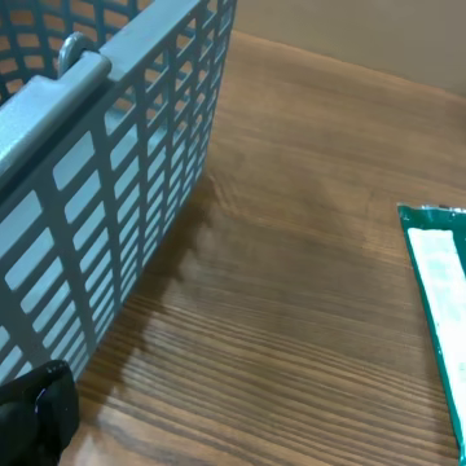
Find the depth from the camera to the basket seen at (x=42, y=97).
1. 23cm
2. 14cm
2

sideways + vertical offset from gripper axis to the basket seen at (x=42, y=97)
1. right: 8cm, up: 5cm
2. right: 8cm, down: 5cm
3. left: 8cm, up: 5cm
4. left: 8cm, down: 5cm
3

